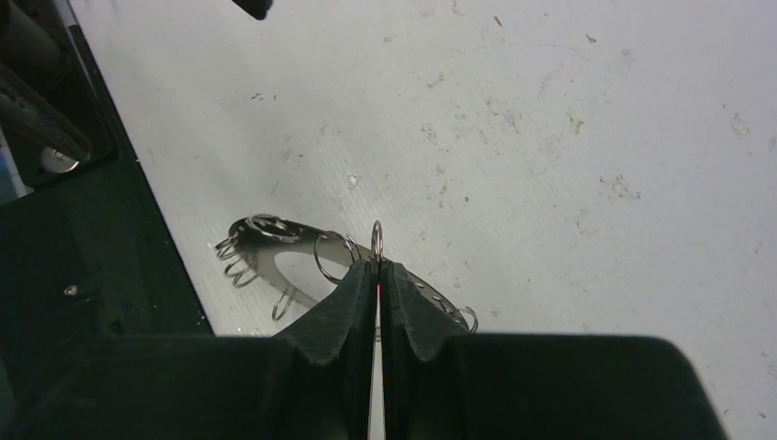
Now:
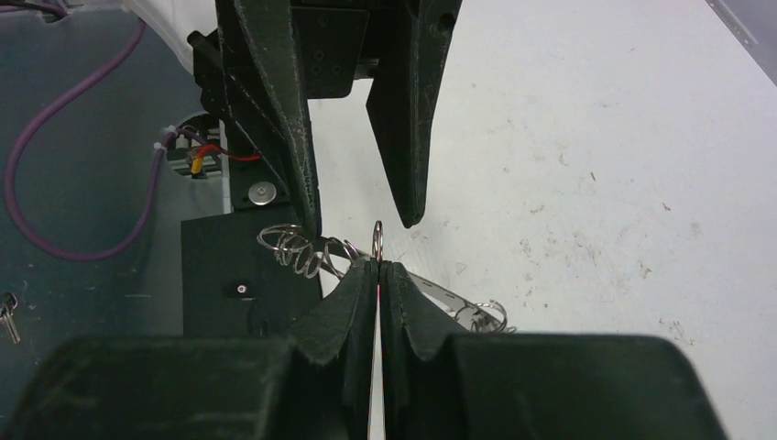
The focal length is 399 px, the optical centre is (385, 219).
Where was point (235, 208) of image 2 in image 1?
[31, 186]
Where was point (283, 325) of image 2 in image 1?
[142, 319]
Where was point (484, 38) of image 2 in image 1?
out of view
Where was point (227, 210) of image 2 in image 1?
[22, 191]
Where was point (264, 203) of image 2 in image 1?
[69, 168]
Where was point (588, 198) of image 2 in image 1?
[496, 51]
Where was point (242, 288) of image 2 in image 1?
[71, 289]
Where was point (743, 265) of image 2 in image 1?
[684, 88]
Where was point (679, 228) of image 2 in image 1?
[609, 62]
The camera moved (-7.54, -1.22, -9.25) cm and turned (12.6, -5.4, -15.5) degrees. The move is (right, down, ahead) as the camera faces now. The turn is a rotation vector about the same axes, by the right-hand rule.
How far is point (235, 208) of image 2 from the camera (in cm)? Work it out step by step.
In image 1: (31, 186)
Lens distortion: small
With the camera's turn undone = (31, 186) rotated by (-12.6, 5.4, 15.5) degrees = (106, 191)
Shift in x = 106 - 235 = -129 px
Pixels from centre = 106 - 385 = -279 px
Depth = (focal length · move right - pixels from centre · move ahead) / shift = (399 · (-7.54) - (-279) · (-9.25)) / (-129) = (-3008.46 - 2580.75) / (-129) = -5589.21 / (-129) = 43.3 cm
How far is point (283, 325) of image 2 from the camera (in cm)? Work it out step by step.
In image 1: (142, 319)
Lens distortion: small
With the camera's turn undone = (142, 319) rotated by (-12.6, 5.4, 15.5) degrees = (148, 343)
Shift in x = 148 - 283 = -135 px
Pixels from centre = 148 - 385 = -237 px
Depth = (focal length · move right - pixels from centre · move ahead) / shift = (399 · (-7.54) - (-237) · (-9.25)) / (-135) = (-3008.46 - 2192.25) / (-135) = -5200.71 / (-135) = 38.5 cm
